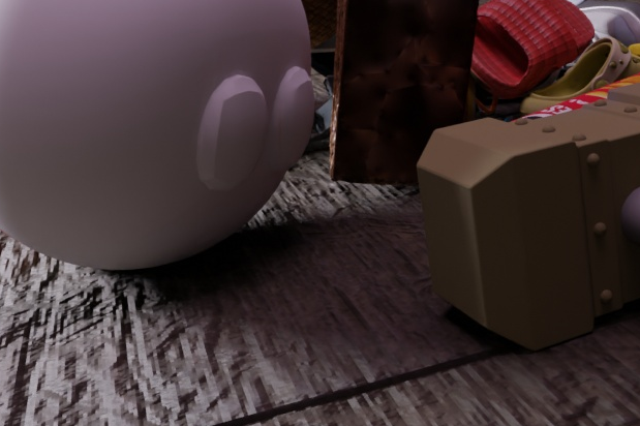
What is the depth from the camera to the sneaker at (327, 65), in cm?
106.0
